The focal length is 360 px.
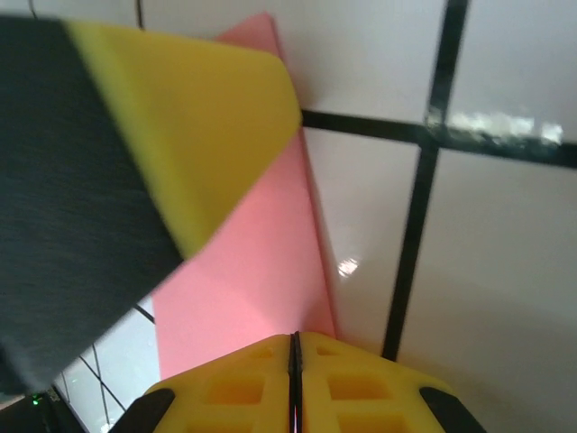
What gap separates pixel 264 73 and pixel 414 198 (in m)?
0.038

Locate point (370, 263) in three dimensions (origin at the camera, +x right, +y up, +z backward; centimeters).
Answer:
(1.9, -1.0, -8.1)

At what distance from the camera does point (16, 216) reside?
1.88 inches

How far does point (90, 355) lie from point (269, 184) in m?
0.239

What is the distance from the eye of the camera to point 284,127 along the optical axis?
72 millimetres

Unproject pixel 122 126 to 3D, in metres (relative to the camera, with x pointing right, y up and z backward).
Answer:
(-0.023, 0.013, -0.048)

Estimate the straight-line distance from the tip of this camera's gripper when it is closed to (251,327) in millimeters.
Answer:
27

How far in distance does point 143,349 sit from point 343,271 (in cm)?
14.3

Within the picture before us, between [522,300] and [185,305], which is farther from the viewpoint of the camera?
[185,305]

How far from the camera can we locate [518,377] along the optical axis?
66 millimetres

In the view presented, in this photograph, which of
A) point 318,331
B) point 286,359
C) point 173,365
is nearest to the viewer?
point 286,359

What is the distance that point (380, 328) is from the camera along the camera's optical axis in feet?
0.274

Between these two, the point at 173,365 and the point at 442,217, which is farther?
the point at 173,365

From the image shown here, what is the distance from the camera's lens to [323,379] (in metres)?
0.066

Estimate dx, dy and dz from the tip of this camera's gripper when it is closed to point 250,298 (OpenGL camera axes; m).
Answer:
(-0.014, 0.010, -0.020)

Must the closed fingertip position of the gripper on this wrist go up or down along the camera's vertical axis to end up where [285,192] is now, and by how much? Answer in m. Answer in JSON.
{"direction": "up", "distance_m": 0.042}

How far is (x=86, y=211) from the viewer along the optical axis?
50mm

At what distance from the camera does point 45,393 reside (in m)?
0.374

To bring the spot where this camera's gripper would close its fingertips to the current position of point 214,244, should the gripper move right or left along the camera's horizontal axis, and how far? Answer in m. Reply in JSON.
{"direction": "left", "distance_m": 0.027}

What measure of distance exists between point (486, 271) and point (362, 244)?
0.025 meters

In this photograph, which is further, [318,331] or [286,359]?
[318,331]

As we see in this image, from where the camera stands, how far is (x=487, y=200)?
62mm

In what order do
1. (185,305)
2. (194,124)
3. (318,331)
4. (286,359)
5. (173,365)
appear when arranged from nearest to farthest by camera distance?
1. (194,124)
2. (286,359)
3. (318,331)
4. (185,305)
5. (173,365)

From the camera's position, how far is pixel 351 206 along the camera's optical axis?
0.264 ft

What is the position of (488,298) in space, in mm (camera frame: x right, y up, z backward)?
(37, -14, -66)

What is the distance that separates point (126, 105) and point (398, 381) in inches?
2.51

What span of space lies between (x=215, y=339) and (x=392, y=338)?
75mm
